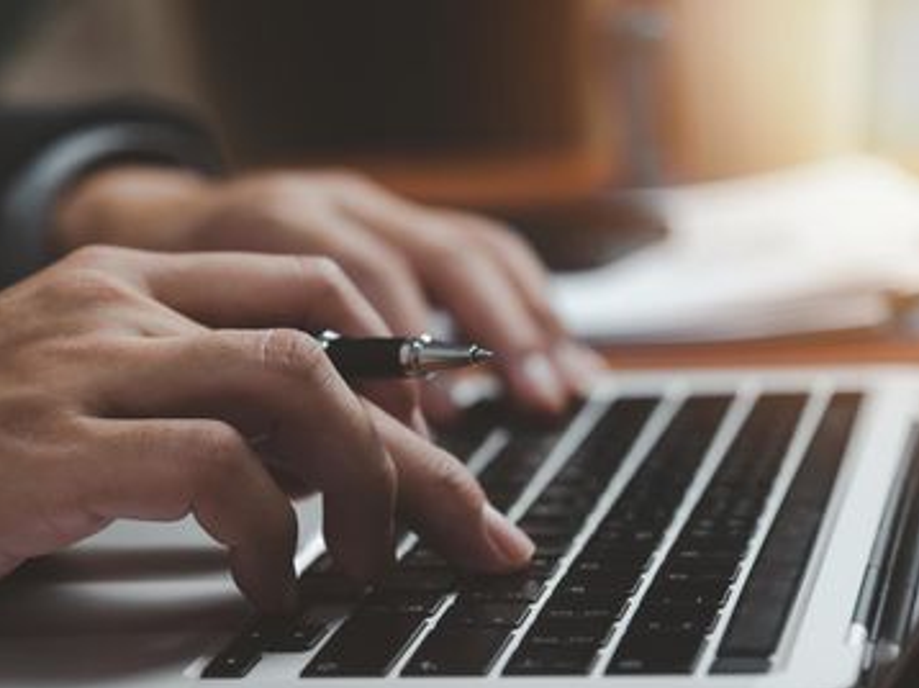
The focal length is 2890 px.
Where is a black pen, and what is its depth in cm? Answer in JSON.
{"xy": [396, 355], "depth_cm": 60.8}
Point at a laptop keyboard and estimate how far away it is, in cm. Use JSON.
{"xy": [594, 558], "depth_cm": 58.3}
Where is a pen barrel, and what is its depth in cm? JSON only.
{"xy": [368, 358], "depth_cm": 61.0}
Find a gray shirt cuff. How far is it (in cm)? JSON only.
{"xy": [62, 170], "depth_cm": 90.5}
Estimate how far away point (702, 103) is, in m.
1.119
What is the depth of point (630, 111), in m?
1.082
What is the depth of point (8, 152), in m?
0.906
